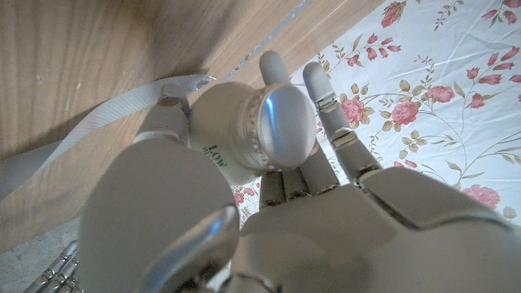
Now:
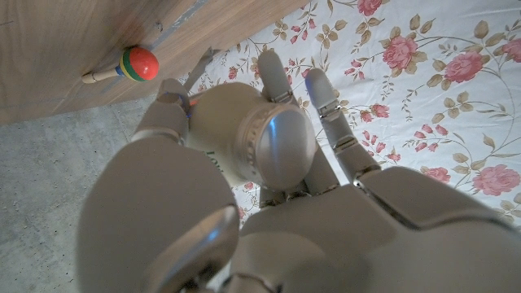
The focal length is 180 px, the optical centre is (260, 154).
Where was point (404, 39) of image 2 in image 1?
[351, 101]
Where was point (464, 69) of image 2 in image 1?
[405, 114]
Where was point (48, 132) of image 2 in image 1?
[65, 237]
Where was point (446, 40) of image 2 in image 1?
[383, 96]
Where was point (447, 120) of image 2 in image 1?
[411, 154]
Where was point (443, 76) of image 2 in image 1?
[392, 121]
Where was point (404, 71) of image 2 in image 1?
[360, 123]
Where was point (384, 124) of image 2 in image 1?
hidden
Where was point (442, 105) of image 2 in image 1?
[402, 143]
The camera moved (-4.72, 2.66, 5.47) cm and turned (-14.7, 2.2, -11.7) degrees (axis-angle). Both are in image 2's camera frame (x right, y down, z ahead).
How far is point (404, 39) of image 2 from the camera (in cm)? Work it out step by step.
Same point in image 1: (351, 101)
Lens distortion: small, but non-square pixels can throw off triangulation
Depth: about 36.4 cm
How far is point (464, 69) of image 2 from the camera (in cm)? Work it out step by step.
Same point in image 1: (405, 114)
Lens distortion: small, but non-square pixels can throw off triangulation
Depth: about 33.6 cm
